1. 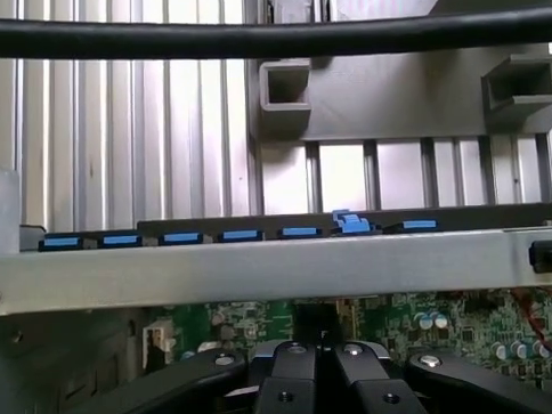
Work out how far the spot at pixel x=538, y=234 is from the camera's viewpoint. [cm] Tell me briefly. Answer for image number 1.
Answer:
It's 13.1 centimetres away.
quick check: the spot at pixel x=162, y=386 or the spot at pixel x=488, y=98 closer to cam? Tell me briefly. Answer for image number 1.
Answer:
the spot at pixel x=162, y=386
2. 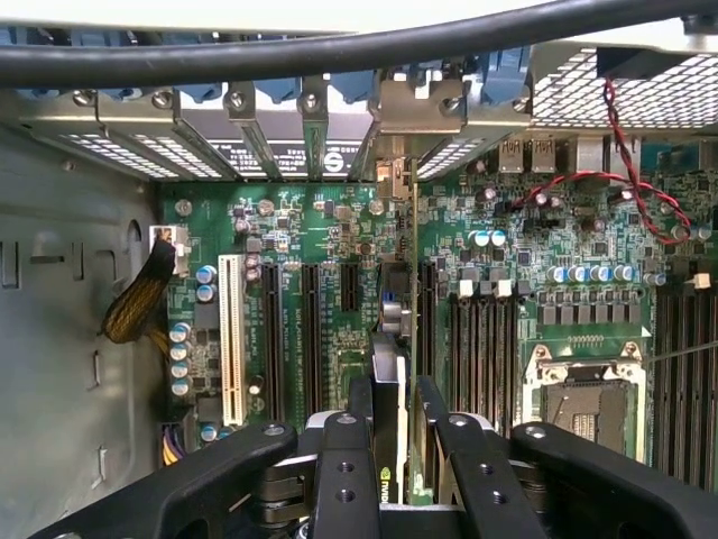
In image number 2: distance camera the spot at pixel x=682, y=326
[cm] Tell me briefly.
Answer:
25.5 centimetres from the camera.
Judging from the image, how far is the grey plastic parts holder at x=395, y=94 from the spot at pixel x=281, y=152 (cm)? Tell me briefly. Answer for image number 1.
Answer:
Approximately 8.7 centimetres.
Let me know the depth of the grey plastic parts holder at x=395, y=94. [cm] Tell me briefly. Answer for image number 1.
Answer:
The grey plastic parts holder at x=395, y=94 sits about 30.3 centimetres away.
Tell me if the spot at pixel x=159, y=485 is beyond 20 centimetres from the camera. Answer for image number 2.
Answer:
no
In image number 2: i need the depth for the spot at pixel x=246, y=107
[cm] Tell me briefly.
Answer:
That's 12.2 centimetres.
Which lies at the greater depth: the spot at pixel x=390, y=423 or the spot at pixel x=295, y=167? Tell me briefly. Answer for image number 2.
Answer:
My answer is the spot at pixel x=295, y=167.
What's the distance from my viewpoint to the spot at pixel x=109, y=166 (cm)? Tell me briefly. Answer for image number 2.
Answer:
Its depth is about 18.4 centimetres.
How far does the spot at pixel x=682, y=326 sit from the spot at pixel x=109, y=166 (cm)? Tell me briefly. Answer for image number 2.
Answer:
I'd say 31.2 centimetres.
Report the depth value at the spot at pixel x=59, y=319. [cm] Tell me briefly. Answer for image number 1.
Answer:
Depth: 17.9 centimetres.
